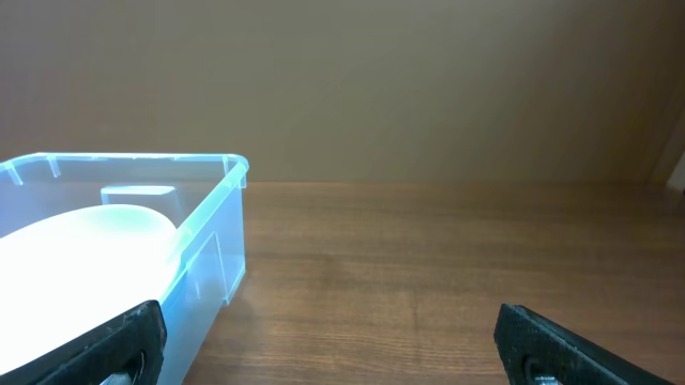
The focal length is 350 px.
Measured only along the gripper's pointing direction, how far away from the fingertips is the container at pixel 184,186?
The container at pixel 184,186: 11.3 in.

Operator check: the container at pixel 184,186 left or right of TCP?
Hmm, left.

